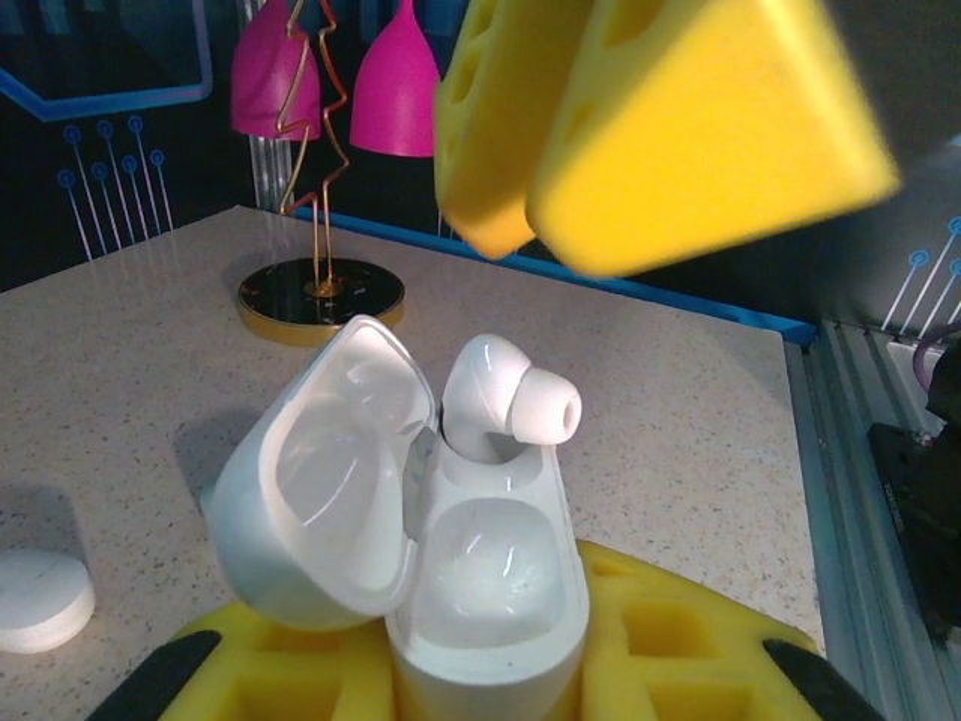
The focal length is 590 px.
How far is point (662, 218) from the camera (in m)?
0.07
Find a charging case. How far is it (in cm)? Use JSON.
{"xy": [349, 518], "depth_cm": 6.4}
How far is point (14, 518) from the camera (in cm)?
32.8
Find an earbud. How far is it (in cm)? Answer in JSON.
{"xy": [496, 394], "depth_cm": 8.6}
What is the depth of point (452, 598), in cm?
6.3
